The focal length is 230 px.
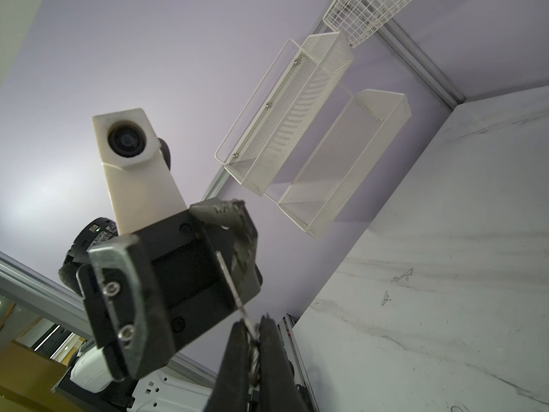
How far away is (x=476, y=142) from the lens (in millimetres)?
521

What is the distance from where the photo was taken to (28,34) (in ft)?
1.465

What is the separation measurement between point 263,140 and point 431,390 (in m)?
0.515

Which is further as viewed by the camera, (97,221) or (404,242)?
(404,242)

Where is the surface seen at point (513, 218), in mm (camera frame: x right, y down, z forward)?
(360, 16, 392)

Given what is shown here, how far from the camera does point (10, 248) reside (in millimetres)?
536

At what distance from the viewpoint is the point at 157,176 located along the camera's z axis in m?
0.150

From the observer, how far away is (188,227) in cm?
14.8

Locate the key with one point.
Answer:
(229, 281)

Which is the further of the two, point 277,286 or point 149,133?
point 277,286

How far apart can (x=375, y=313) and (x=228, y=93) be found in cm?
55.9

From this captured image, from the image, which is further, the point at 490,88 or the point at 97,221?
the point at 490,88

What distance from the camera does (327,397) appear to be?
0.470 meters

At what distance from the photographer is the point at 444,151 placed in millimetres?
579

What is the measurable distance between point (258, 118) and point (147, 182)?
0.460 meters

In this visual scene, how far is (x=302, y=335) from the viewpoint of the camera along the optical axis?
0.624 meters

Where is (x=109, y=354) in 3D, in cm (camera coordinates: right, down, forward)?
(-8.9, 7.5, 11.8)

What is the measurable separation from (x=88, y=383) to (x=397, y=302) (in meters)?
0.532
